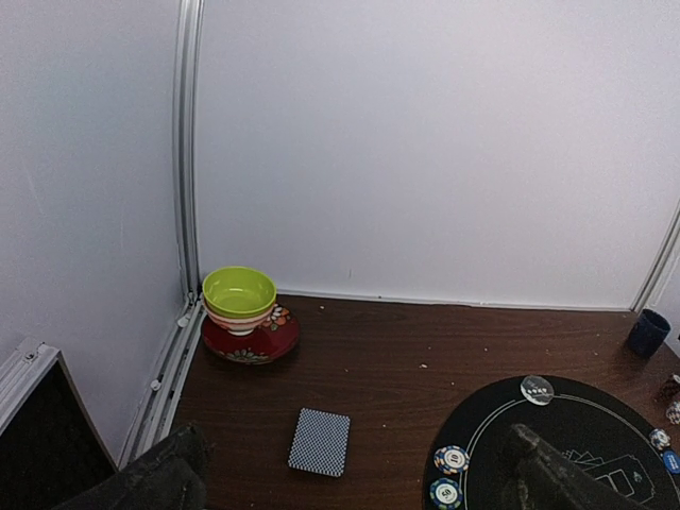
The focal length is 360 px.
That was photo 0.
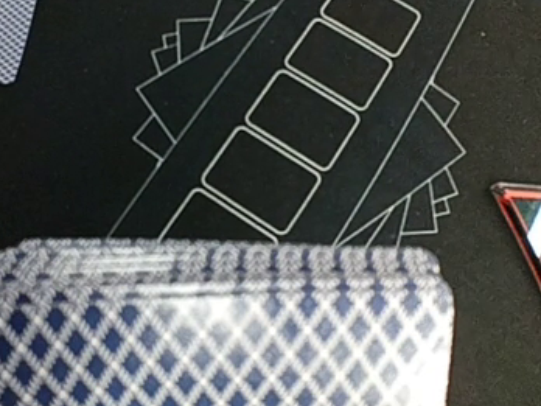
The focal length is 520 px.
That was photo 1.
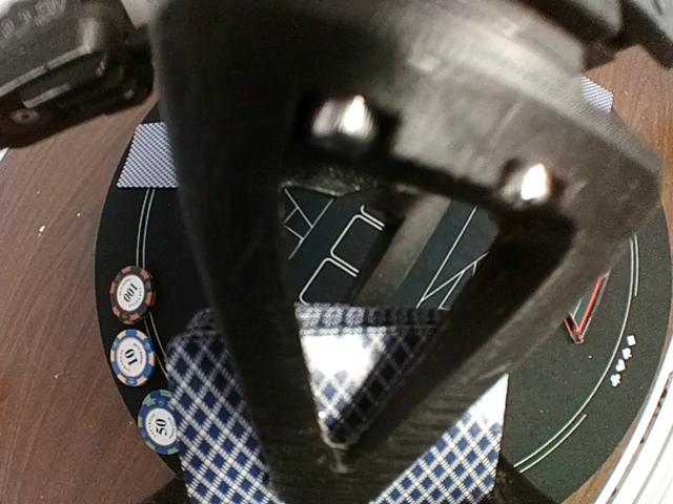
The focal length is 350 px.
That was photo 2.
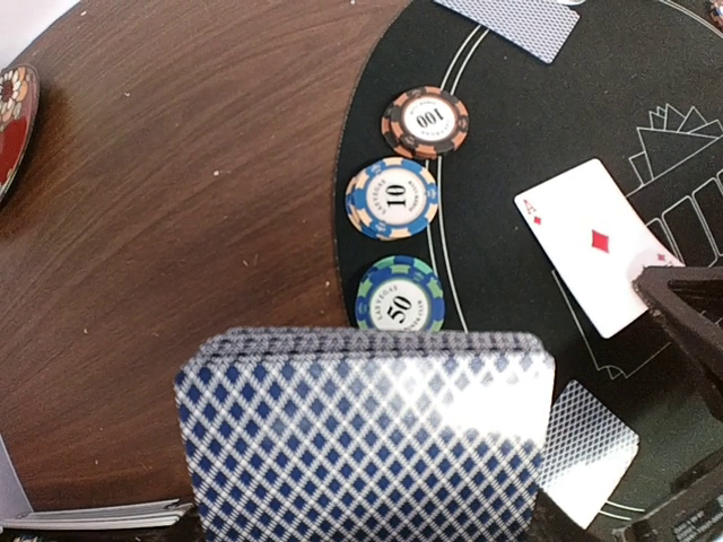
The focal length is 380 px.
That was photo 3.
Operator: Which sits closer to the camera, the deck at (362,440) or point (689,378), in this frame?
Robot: The deck at (362,440).
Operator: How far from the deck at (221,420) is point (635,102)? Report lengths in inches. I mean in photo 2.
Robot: 16.6 inches.
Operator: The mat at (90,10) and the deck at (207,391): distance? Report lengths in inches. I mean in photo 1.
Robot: 9.7 inches.
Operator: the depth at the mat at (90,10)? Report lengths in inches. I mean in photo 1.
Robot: 9.9 inches.
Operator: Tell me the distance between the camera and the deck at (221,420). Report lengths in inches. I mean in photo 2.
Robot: 2.2 inches.
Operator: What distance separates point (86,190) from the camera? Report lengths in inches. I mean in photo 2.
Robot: 10.3 inches.
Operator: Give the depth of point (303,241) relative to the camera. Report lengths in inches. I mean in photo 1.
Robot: 9.1 inches.
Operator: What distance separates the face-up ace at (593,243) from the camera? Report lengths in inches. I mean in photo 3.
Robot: 7.0 inches.
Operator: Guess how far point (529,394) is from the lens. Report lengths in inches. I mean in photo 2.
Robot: 7.9 inches.
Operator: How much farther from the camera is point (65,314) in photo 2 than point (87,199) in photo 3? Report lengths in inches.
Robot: 1.3 inches.
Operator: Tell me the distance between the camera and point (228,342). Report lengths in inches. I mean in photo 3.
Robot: 2.3 inches.
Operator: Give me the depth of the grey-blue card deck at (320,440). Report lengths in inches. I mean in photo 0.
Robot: 15.3 inches.
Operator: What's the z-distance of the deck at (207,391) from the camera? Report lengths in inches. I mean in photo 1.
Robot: 2.3 inches.
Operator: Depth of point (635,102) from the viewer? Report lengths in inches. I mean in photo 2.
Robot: 10.0 inches.
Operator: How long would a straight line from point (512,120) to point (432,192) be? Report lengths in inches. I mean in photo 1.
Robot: 2.4 inches.
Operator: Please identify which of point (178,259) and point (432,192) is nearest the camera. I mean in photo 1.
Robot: Point (178,259).
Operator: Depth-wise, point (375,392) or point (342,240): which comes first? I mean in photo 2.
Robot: Point (375,392).
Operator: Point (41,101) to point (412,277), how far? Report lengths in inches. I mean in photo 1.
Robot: 9.0 inches.
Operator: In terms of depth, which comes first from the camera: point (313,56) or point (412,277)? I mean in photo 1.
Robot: Point (412,277).
